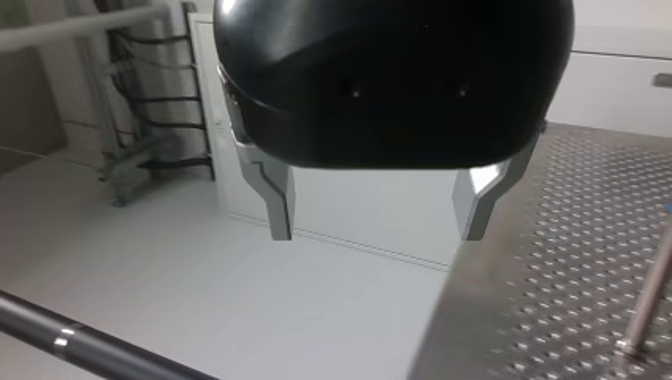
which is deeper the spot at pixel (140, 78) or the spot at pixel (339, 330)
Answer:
The spot at pixel (140, 78).
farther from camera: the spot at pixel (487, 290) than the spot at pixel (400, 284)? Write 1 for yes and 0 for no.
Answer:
0
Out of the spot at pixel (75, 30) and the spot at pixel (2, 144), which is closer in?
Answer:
The spot at pixel (75, 30).
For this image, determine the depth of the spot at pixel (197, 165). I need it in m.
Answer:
2.0 m.
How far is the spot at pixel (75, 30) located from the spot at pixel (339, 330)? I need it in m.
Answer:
1.2 m.
